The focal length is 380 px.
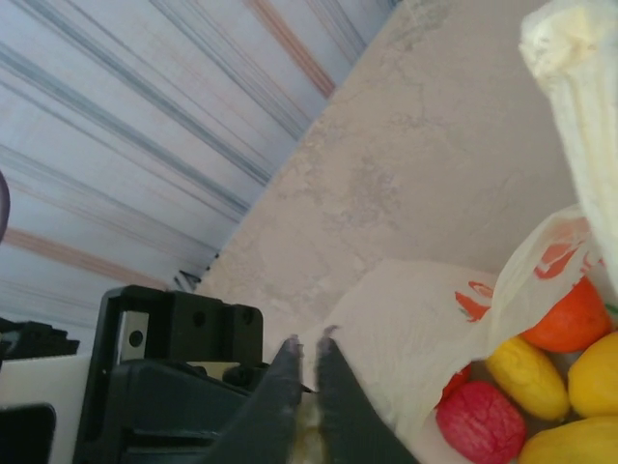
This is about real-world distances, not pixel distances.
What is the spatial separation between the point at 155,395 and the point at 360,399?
0.269 feet

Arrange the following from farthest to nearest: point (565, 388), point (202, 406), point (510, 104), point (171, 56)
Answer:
point (171, 56)
point (510, 104)
point (565, 388)
point (202, 406)

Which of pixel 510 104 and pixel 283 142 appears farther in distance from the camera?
pixel 283 142

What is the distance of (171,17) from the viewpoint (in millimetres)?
565

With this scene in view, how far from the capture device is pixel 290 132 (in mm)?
773

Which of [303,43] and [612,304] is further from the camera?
[303,43]

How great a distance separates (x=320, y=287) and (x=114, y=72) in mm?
435

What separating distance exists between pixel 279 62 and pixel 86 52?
1.028ft

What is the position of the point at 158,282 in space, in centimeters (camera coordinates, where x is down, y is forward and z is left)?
(10.5, 75.2, 29.3)

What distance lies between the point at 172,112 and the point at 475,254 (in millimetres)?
508

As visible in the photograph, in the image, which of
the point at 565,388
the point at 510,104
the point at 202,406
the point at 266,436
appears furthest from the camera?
the point at 510,104

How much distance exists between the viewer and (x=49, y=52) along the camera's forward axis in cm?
50.2

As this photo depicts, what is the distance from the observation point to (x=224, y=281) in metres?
0.67

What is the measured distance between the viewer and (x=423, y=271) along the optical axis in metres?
0.46

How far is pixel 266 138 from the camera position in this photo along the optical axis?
748 mm

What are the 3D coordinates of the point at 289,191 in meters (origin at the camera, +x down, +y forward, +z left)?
(-0.066, 0.665, 0.031)

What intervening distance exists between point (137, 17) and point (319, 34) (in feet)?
1.06

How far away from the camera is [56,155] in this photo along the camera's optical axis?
558mm

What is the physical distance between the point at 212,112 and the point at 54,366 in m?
0.60

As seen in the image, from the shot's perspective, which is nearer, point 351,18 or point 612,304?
point 612,304

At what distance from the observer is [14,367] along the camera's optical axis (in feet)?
0.39

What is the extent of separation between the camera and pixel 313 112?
0.78 m

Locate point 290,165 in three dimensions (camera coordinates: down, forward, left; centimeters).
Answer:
(-11.6, 69.2, 3.0)
